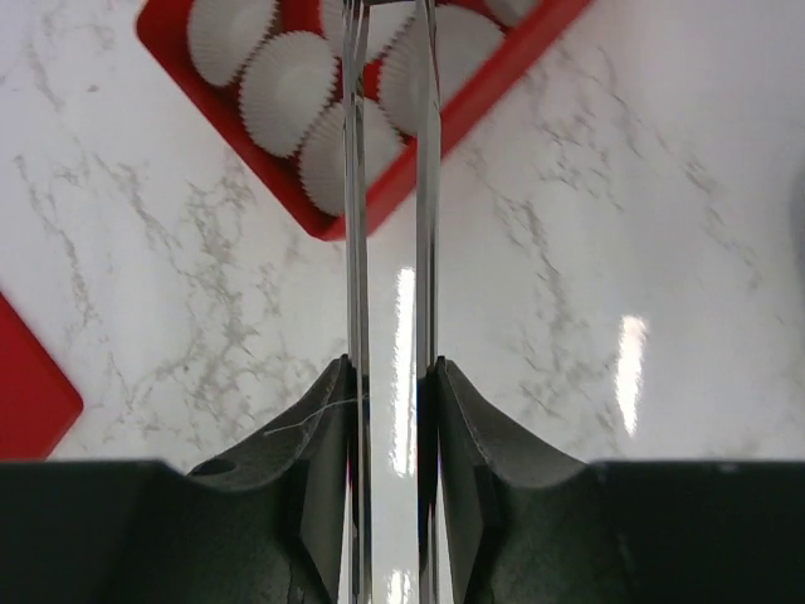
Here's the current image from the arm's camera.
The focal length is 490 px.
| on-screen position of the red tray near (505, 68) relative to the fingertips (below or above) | above |
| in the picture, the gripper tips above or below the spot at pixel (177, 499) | above |
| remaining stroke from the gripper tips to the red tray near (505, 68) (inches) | 7.6 |
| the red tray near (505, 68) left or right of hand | right |
